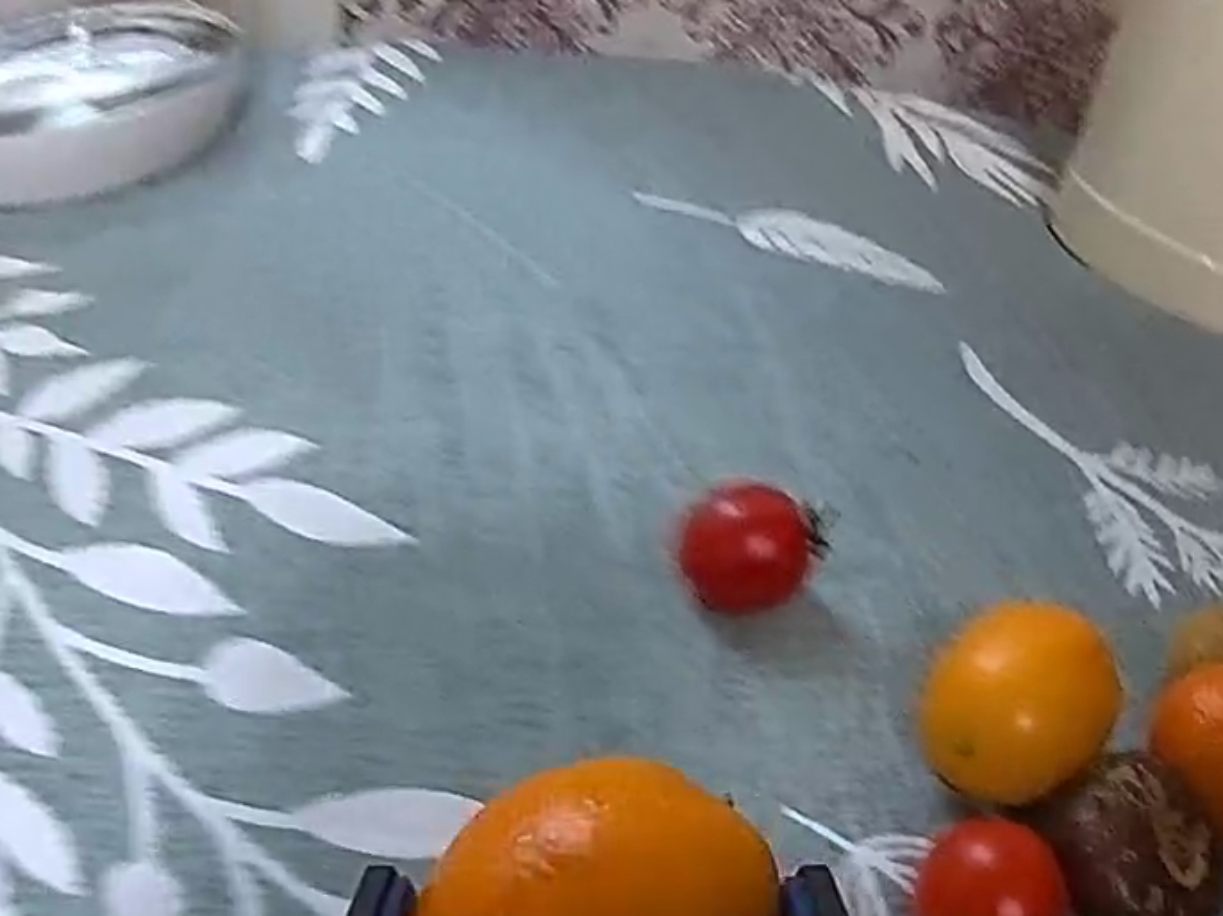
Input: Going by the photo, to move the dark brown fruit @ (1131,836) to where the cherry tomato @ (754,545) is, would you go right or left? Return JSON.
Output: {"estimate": "left"}
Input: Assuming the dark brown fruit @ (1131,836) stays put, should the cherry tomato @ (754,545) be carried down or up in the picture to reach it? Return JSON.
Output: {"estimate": "down"}
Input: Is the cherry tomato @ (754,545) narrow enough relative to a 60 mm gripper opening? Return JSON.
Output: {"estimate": true}
